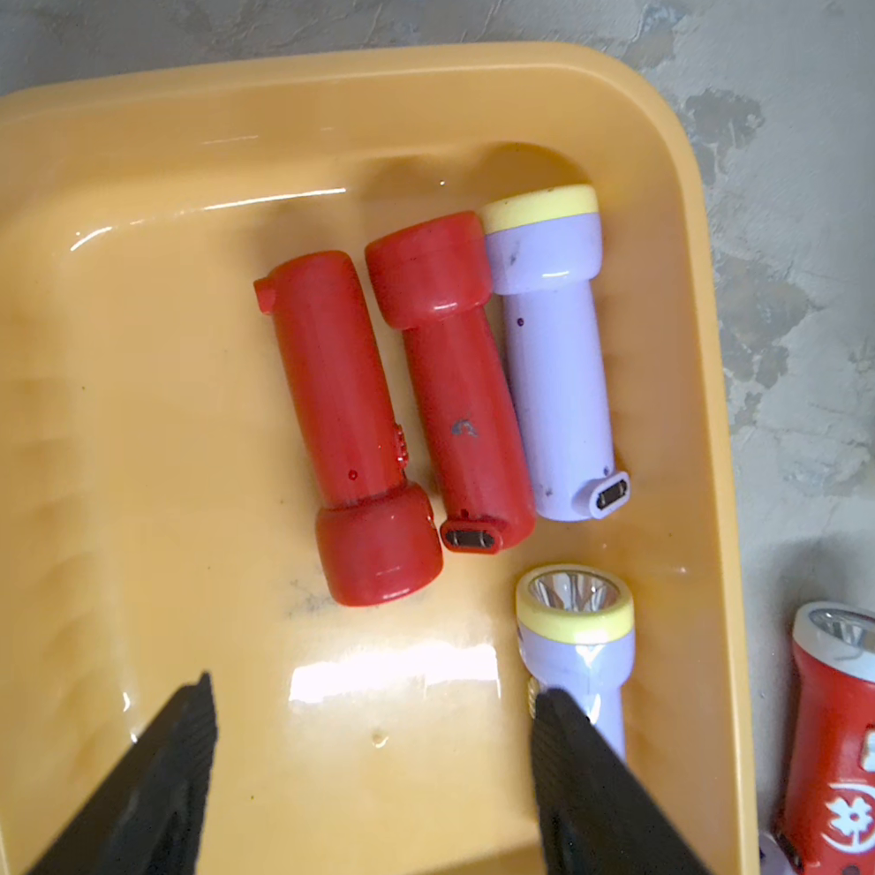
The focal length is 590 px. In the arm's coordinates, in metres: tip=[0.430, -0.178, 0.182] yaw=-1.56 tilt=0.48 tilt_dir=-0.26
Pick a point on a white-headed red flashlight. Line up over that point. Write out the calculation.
White-headed red flashlight: pixel (862, 658)
Going straight down, the gripper lands at: (337, 533)
Error right in the picture ~ 0.227 m
Error up in the picture ~ -0.061 m
Picture right, in the arm's axes = (cos(yaw), sin(yaw)) = (cos(-1.56), sin(-1.56)) = (0.011, -1.000)
Picture up, in the arm's axes = (-sin(yaw), cos(yaw)) = (1.000, 0.011)
Move = error right * picture right + error up * picture up = 0.227 * (0.011, -1.000) + (-0.061) * (1.000, 0.011) = (-0.059, -0.228) m
New position = tip + move = (0.430, -0.178) + (-0.059, -0.228) = (0.371, -0.406) m
Length of the move = sqrt((-0.059)**2 + (-0.228)**2) = 0.236 m
Lined up already (within 0.02 m)? 0.236 >= 0.02, so no
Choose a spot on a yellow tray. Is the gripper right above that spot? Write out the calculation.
Yellow tray: pixel (97, 213)
Going straight down, the gripper lands at: (337, 533)
Error right in the picture ~ -0.090 m
Error up in the picture ~ 0.114 m
Picture right, in the arm's axes = (cos(yaw), sin(yaw)) = (cos(-1.56), sin(-1.56)) = (0.011, -1.000)
Picture up, in the arm's axes = (-sin(yaw), cos(yaw)) = (1.000, 0.011)
Move = error right * picture right + error up * picture up = -0.090 * (0.011, -1.000) + 0.114 * (1.000, 0.011) = (0.113, 0.091) m
New position = tip + move = (0.430, -0.178) + (0.113, 0.091) = (0.543, -0.087) m
Length of the move = sqrt(0.113**2 + 0.091**2) = 0.145 m
Lined up (within 0.02 m)? 0.145 >= 0.02, so no
